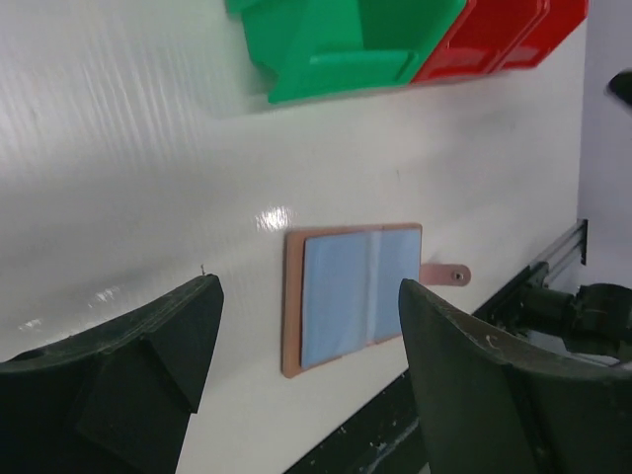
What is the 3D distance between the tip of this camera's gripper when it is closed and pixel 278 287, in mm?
114

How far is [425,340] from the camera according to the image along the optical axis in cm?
10.9

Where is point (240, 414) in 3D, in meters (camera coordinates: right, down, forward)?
(-0.052, 0.114, 0.253)

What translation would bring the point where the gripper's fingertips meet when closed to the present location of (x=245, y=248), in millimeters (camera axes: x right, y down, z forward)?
(-42, -12, 89)

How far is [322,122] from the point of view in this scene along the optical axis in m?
0.266

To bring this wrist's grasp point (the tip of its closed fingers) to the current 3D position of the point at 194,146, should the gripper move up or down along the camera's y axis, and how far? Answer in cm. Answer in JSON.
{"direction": "up", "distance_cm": 6.7}

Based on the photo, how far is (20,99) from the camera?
15.7 cm

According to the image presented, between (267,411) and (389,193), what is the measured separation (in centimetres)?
19.4

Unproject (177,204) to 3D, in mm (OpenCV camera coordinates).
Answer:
(-77, -19, 207)

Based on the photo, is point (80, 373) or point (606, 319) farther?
point (606, 319)

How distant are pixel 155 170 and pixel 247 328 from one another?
0.111 metres

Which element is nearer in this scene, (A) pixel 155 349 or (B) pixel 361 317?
(A) pixel 155 349

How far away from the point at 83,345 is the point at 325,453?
288mm

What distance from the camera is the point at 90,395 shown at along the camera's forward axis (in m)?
0.067

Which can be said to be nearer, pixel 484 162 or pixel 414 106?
pixel 414 106

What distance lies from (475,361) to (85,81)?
19.1 cm

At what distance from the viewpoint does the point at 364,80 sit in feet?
0.796

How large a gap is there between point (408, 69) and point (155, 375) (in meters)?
0.242

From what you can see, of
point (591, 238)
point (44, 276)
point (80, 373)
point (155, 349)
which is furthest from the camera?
point (591, 238)

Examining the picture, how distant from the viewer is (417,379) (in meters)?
0.117

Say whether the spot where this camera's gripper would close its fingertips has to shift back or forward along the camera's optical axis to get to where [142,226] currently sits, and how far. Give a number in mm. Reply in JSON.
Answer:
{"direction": "forward", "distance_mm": 46}

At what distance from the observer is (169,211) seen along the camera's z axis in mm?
204

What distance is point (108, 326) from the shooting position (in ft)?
0.305

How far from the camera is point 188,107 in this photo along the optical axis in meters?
0.204

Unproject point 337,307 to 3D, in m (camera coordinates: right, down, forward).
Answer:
(0.013, 0.050, 0.293)

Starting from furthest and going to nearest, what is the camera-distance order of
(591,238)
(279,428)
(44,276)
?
(591,238), (279,428), (44,276)

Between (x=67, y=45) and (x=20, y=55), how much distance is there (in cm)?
1.8
